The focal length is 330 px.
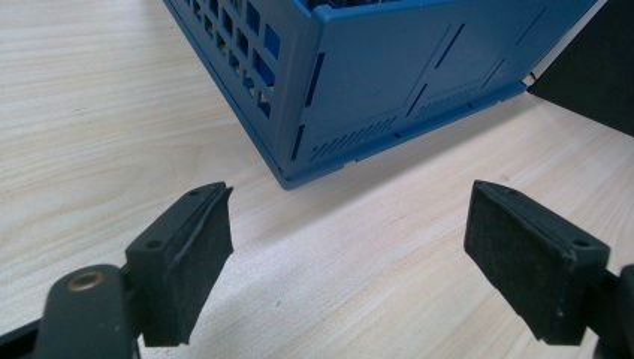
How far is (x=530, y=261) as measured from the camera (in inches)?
2.89

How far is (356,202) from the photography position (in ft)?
0.599

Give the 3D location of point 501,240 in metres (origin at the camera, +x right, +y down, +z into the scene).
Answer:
(0.048, 0.016, 0.084)

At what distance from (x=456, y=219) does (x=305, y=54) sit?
0.445ft

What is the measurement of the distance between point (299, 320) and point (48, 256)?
0.107 metres

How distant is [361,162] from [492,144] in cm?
11.3

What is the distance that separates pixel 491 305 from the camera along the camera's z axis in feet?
0.544

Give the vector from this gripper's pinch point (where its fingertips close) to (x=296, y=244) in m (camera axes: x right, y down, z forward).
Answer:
(-0.020, 0.025, 0.047)

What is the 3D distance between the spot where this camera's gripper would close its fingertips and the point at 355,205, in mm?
69

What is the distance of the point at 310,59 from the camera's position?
114mm

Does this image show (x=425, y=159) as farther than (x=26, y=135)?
Yes

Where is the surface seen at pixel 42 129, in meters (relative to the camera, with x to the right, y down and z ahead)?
(-0.139, -0.025, 0.163)

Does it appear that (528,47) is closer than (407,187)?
No

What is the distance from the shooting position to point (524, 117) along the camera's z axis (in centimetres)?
27.3

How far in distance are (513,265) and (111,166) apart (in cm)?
17.3

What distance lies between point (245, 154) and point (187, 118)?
1.62 inches

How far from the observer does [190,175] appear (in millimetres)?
168

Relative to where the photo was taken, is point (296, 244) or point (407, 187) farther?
point (407, 187)

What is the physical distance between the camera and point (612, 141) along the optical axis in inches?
11.23

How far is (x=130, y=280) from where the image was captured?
6.4 cm

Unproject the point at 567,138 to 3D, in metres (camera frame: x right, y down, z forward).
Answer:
(0.210, -0.035, 0.270)

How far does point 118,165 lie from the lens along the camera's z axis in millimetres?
162

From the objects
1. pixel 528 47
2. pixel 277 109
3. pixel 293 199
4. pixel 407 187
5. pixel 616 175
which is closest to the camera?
pixel 277 109

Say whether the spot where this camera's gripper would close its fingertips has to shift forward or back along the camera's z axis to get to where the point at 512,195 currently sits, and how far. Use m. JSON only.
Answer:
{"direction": "back", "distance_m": 0.025}

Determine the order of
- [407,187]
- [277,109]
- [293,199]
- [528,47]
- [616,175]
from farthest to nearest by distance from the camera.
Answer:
1. [616,175]
2. [528,47]
3. [407,187]
4. [293,199]
5. [277,109]

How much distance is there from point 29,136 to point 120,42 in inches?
3.38

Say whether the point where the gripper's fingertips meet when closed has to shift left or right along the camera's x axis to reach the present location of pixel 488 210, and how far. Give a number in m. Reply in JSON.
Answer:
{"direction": "right", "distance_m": 0.037}
